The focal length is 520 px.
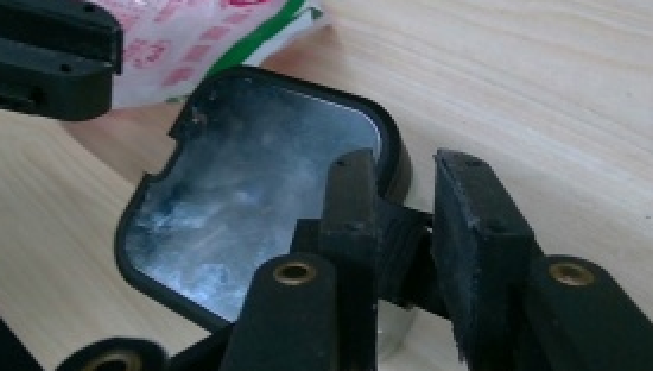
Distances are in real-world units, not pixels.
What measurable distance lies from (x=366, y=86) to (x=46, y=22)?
5.35 inches

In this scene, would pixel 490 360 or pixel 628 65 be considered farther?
pixel 628 65

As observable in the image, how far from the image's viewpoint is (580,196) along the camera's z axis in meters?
0.20

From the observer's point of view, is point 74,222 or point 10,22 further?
point 74,222

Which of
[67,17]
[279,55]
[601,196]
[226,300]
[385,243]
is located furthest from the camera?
[279,55]

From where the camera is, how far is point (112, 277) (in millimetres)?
264

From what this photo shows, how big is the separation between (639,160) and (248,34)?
165mm

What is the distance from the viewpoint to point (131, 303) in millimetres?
255

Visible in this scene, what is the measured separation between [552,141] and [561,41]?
0.161ft

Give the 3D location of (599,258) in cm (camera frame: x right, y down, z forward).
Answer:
(10.2, 2.7, 18.7)

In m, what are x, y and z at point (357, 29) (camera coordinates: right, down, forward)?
(0.016, -0.080, 0.261)

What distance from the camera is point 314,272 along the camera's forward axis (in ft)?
0.23

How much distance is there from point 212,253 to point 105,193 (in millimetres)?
165

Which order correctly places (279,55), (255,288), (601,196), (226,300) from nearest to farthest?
(255,288), (226,300), (601,196), (279,55)

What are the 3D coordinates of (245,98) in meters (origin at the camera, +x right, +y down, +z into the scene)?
(-0.024, -0.026, 0.155)

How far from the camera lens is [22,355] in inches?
14.11

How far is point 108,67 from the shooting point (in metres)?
0.16

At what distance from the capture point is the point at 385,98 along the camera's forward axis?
242 millimetres

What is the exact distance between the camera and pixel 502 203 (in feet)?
0.26

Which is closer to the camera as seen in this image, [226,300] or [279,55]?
[226,300]

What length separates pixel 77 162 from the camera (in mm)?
299

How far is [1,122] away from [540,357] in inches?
14.13

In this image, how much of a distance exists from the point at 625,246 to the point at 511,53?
0.315ft
